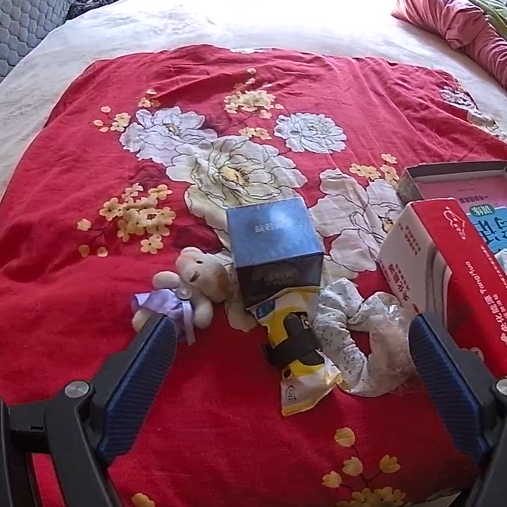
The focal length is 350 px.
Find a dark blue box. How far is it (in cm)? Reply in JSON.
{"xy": [275, 242], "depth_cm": 29.1}
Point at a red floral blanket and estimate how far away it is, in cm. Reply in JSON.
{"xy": [196, 130], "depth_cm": 48.9}
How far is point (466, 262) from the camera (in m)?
0.268
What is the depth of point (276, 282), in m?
0.294
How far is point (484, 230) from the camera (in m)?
0.413
